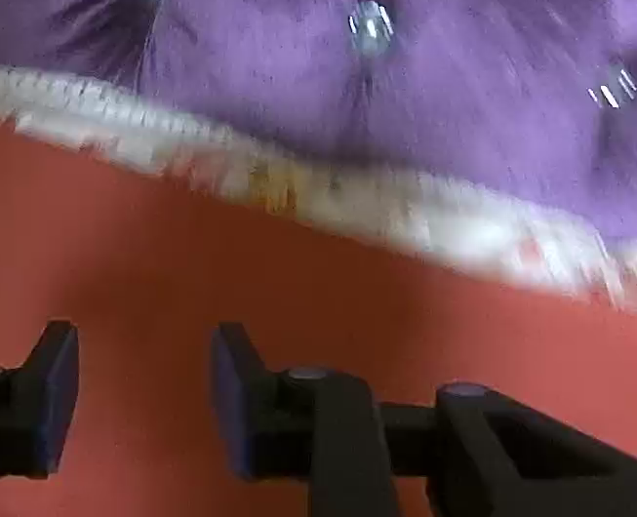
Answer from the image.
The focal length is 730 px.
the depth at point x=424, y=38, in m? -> about 0.254m
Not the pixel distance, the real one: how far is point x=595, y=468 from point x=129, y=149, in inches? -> about 8.1in
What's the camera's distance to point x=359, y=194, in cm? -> about 25.0cm
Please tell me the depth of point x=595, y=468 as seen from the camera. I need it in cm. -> about 8.1cm
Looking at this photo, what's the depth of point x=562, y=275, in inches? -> about 9.4in
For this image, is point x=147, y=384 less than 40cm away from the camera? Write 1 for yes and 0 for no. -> 1
